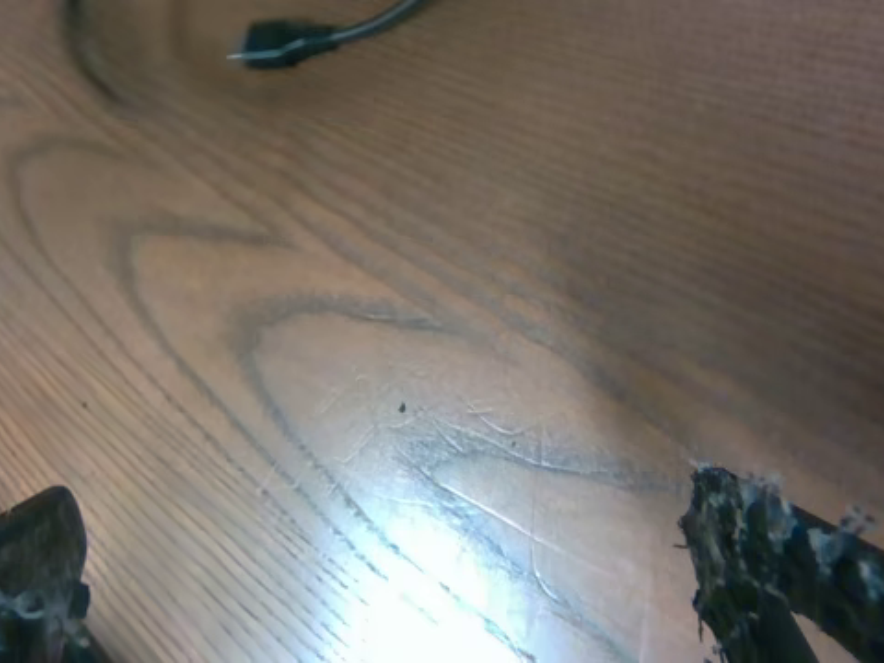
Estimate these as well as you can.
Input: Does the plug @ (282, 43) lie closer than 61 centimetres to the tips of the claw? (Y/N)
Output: Y
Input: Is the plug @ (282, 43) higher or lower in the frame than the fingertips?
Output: higher
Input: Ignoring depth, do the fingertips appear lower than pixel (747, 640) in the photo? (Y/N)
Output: N
